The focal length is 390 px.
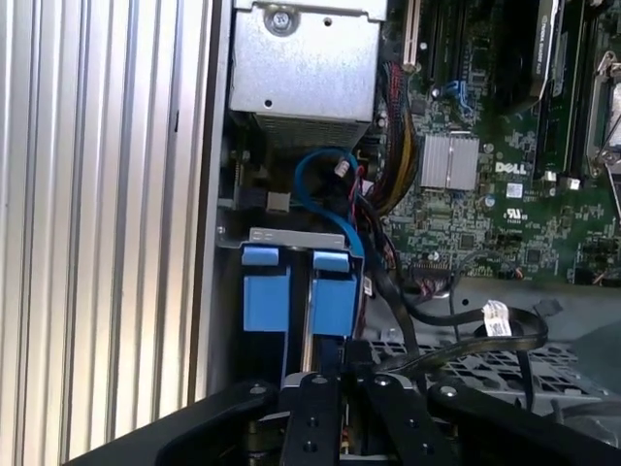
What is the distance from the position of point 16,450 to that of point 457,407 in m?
0.410

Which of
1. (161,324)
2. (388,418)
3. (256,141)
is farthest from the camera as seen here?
(161,324)

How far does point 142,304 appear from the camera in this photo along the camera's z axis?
1.101 feet

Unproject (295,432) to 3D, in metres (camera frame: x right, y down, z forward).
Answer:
(-0.004, 0.044, 0.087)

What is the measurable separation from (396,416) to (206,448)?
47 mm

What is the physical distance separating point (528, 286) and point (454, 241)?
81mm

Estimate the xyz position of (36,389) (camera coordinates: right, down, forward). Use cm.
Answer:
(-24.3, 13.5, 33.5)

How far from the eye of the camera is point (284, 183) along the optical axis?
0.241 m

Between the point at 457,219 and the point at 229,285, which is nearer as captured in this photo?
the point at 229,285

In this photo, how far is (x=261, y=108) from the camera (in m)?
0.165

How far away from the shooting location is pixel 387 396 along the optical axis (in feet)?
0.343

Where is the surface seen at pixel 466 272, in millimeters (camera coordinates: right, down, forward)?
(129, 29, 318)

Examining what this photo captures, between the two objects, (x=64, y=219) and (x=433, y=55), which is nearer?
(x=433, y=55)

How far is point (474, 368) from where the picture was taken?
27.8 centimetres

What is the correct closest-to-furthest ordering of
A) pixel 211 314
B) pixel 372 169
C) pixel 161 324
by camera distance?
1. pixel 211 314
2. pixel 372 169
3. pixel 161 324

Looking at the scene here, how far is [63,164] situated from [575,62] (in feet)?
1.371

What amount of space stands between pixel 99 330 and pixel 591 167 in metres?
0.440

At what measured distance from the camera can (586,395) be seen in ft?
0.807

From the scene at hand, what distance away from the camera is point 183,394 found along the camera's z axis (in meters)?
0.341

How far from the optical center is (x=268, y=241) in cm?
17.8

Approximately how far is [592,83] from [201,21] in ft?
1.074

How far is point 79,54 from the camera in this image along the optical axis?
1.054ft

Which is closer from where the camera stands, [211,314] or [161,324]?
[211,314]
